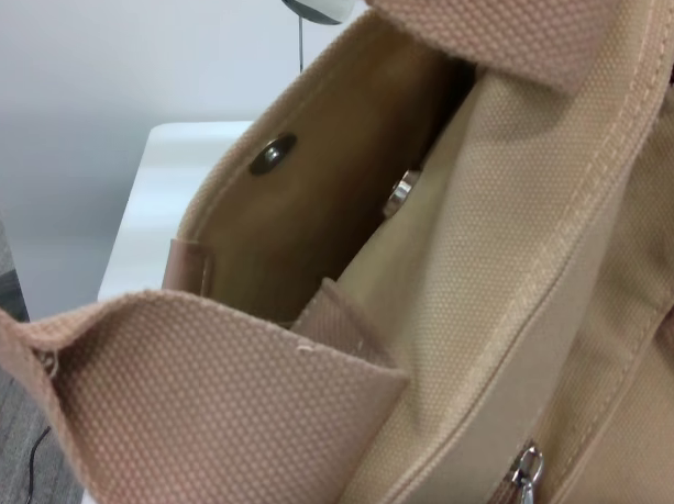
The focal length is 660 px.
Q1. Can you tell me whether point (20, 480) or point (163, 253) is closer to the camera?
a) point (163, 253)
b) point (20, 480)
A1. a)

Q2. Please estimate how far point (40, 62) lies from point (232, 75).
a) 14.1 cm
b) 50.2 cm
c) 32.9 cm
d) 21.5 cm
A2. d)

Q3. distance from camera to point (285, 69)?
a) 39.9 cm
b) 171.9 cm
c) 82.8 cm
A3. c)

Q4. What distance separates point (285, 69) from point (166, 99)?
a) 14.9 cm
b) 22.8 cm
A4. a)

